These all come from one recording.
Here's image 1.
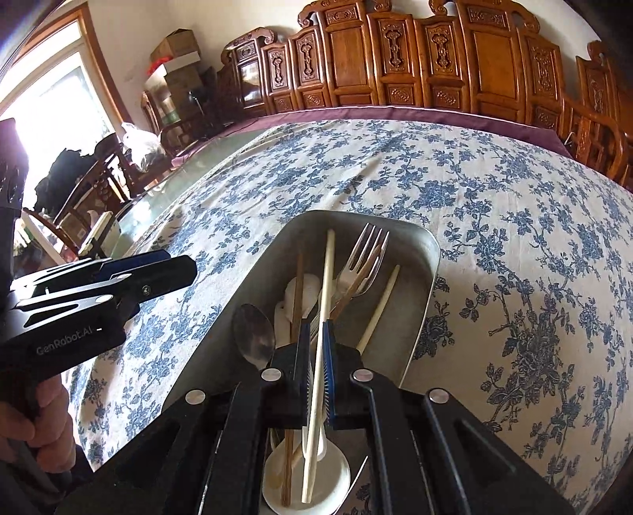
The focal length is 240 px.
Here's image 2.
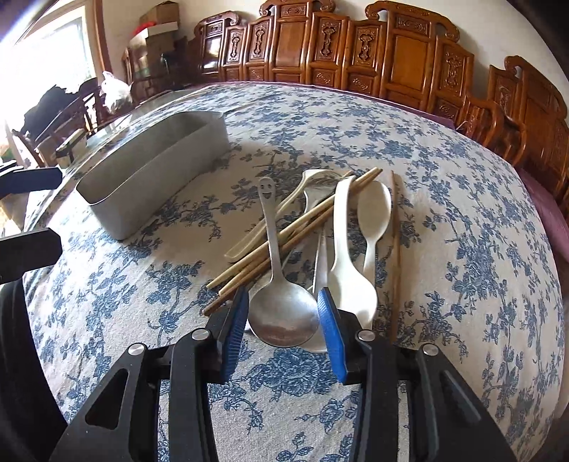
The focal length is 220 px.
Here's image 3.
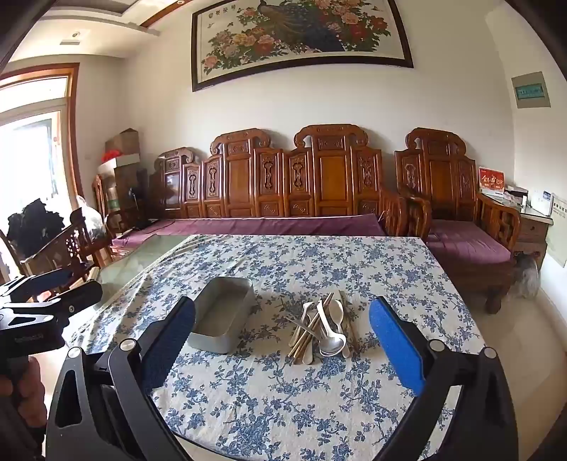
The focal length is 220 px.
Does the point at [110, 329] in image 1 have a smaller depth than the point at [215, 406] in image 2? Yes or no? Yes.
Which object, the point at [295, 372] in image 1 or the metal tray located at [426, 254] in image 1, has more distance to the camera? metal tray located at [426, 254] in image 1
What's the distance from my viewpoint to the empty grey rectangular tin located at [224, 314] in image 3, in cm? 50.4
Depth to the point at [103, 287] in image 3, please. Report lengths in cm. 62.3
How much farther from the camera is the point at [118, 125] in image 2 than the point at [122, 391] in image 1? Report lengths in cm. 35.1
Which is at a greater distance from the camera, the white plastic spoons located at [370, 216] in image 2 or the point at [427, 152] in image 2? point at [427, 152] in image 2
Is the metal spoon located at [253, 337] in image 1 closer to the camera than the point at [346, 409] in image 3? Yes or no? Yes.
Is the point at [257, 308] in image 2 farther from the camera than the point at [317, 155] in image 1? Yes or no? No.
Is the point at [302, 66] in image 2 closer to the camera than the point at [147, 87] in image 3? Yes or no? Yes.
